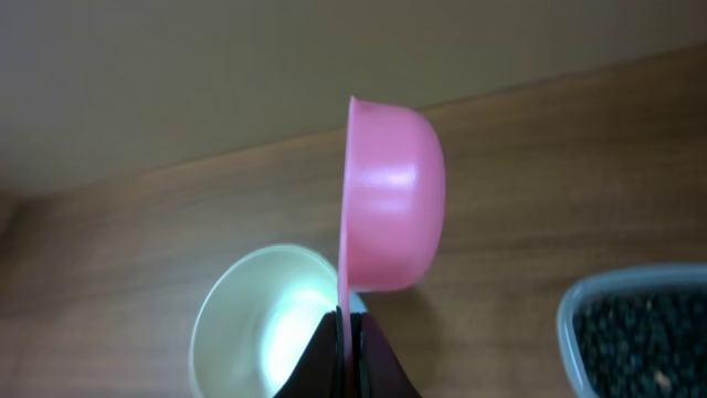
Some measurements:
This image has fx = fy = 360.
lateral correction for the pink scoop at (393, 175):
right
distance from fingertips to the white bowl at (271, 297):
33cm
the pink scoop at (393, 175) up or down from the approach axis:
up
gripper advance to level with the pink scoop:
2cm
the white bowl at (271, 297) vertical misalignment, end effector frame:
down: 20cm
